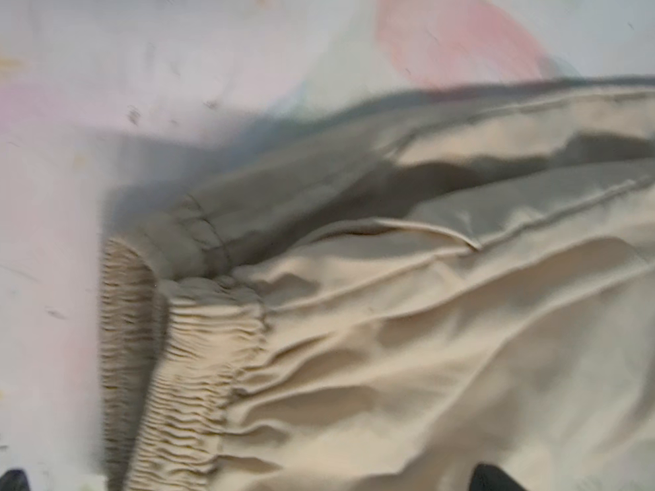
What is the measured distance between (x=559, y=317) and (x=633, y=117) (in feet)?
0.543

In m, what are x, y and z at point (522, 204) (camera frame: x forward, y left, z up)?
(0.278, -0.107, 0.022)

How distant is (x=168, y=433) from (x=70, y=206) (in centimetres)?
11.3

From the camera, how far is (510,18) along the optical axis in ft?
1.064

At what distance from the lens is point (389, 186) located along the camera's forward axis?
0.279m

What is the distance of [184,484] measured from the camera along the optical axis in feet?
0.654

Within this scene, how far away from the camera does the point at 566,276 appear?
1.024ft

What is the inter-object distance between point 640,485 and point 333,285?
418 millimetres

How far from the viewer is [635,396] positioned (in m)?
0.374

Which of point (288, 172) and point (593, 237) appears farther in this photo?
point (593, 237)

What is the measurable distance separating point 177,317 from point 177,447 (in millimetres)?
61

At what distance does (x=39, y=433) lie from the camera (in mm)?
210

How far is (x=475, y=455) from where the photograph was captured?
0.963 feet

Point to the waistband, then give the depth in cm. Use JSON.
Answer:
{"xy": [173, 388], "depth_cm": 18.4}

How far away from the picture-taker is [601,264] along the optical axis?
32.8cm

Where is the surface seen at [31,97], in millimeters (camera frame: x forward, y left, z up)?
(189, 142, 66)

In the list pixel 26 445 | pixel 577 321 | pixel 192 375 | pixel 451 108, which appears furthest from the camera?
pixel 577 321

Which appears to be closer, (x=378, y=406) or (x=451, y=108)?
(x=378, y=406)
